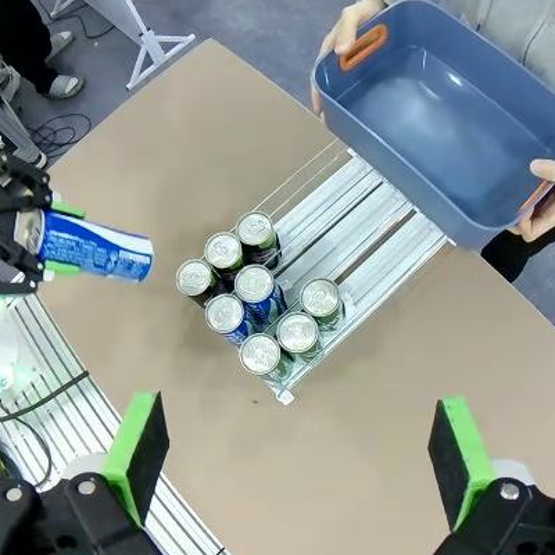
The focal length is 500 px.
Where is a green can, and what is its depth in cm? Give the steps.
Pixel: (321, 296)
Edge pixels: (311, 315), (339, 291)
Size in the image = √((339 - 311)² + (315 - 291)²) = 37 px
Actual size ≈ 4.7 cm
Depth = focal length × actual size / size in the image = 500 × 4.7 / 37 = 63.5 cm
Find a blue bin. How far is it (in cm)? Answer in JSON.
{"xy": [425, 99], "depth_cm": 62.7}
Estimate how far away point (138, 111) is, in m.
0.94
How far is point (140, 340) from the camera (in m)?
0.79
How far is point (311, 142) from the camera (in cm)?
86.2
